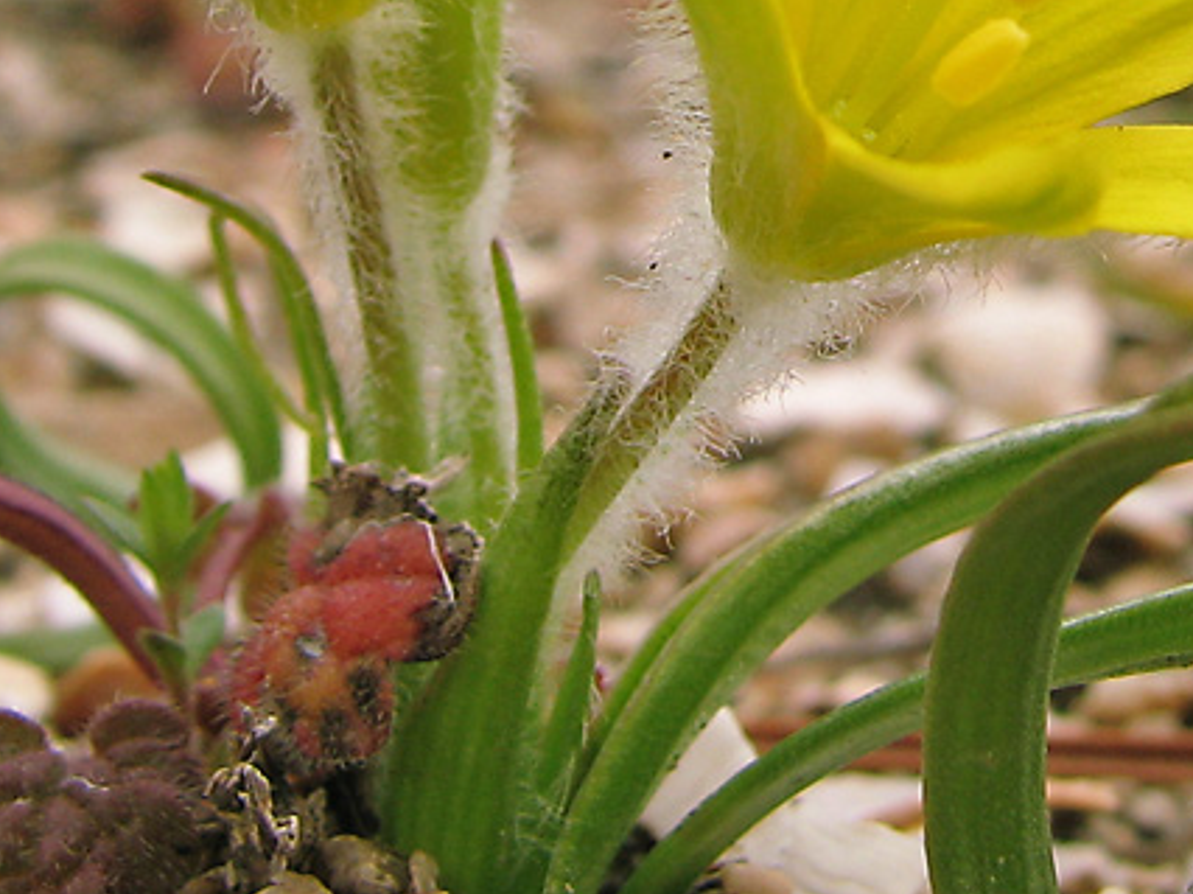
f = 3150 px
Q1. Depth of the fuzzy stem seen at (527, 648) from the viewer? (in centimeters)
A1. 7.7 centimeters.

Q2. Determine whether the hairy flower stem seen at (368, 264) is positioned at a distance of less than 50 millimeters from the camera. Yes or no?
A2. No.

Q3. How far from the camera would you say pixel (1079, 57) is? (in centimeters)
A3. Approximately 7.6 centimeters.

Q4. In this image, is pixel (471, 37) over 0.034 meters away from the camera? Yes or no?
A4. Yes.

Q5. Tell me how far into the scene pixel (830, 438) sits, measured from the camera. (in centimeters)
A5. The camera is 13.5 centimeters from pixel (830, 438).

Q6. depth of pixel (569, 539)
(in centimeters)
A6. Approximately 7.7 centimeters.

